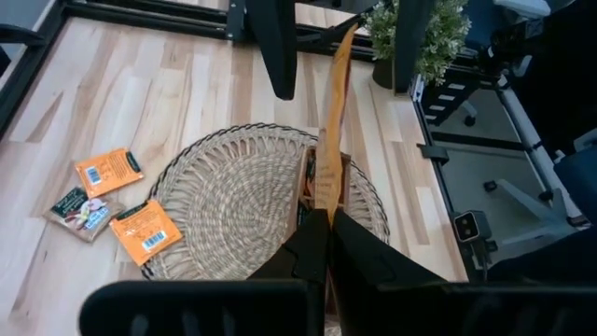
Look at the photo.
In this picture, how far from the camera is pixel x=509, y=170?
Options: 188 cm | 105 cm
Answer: 188 cm
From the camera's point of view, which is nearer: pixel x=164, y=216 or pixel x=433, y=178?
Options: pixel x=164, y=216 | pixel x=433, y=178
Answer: pixel x=164, y=216
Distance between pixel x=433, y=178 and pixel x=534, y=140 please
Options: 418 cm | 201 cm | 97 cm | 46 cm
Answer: 201 cm
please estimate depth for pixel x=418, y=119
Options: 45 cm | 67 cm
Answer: 67 cm
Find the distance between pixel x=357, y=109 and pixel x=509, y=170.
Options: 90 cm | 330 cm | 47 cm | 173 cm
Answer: 173 cm
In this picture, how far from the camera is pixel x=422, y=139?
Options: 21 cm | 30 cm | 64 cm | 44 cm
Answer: 64 cm
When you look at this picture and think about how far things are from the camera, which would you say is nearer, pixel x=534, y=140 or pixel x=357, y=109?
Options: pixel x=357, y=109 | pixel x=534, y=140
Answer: pixel x=357, y=109
